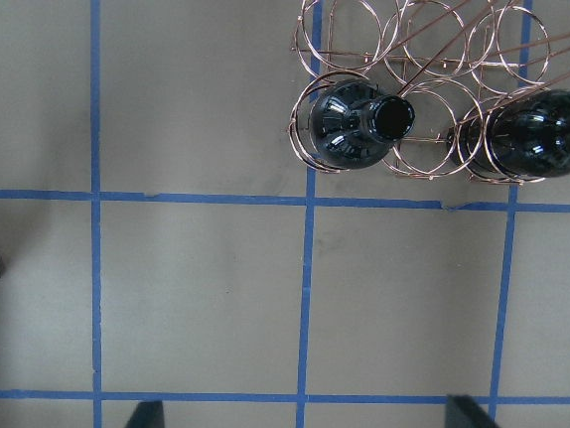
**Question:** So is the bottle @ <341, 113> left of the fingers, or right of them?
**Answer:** Right, judging by the image.

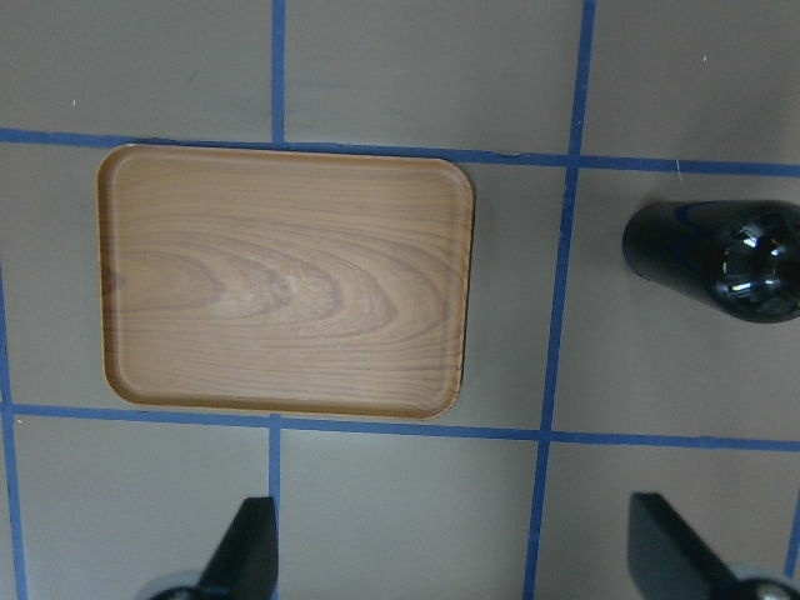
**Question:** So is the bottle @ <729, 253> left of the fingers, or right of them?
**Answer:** Right, judging by the image.

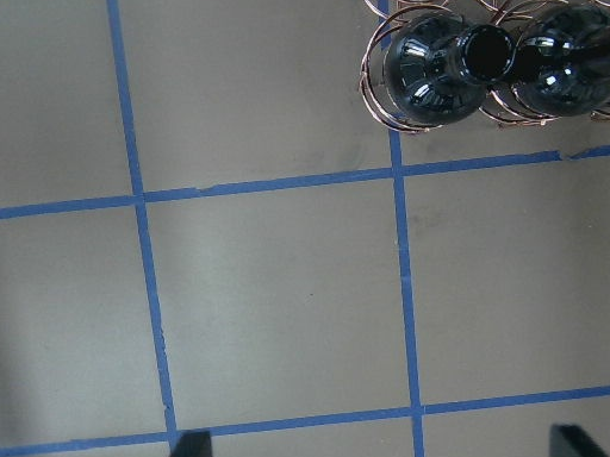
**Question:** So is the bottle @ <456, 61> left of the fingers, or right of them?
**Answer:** Right, judging by the image.

